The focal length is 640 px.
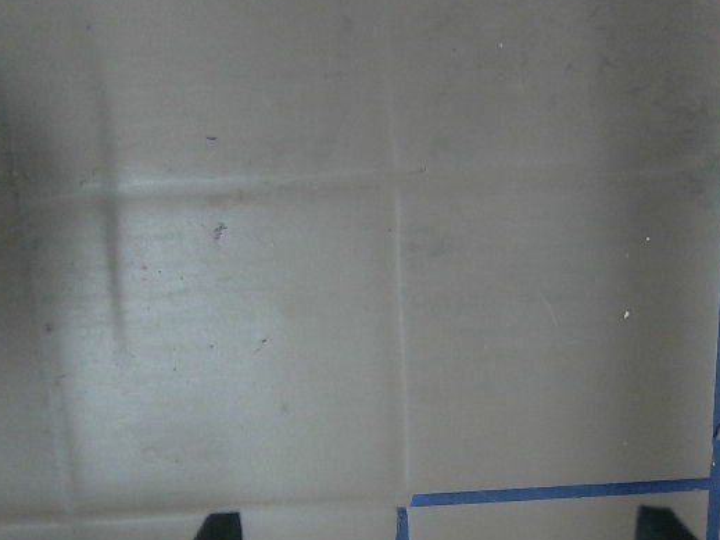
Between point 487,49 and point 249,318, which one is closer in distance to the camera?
point 487,49

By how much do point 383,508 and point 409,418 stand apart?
0.239 ft

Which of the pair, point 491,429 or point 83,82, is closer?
point 83,82

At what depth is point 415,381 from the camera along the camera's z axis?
454 mm

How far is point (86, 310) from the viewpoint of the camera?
1.474ft

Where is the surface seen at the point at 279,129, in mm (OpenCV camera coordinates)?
(-52, -92, 428)

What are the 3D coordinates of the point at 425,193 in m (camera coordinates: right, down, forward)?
(0.044, -0.051, 0.433)

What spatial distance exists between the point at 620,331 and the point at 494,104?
0.591 feet

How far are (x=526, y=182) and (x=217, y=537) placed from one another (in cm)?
35.0

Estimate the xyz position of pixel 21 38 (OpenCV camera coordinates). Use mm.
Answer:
(-215, -147, 422)

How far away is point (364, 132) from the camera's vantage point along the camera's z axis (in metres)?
0.428

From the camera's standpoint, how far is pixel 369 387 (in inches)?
17.93

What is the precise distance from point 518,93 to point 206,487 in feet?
1.154

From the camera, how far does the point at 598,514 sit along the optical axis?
467mm

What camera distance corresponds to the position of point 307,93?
424 mm

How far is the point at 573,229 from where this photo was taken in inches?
17.12

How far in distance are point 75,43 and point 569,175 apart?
1.086 feet

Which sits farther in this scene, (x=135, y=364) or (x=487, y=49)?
(x=135, y=364)

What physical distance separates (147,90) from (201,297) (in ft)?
0.456

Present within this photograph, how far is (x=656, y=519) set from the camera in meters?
0.131

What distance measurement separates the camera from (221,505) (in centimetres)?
47.1
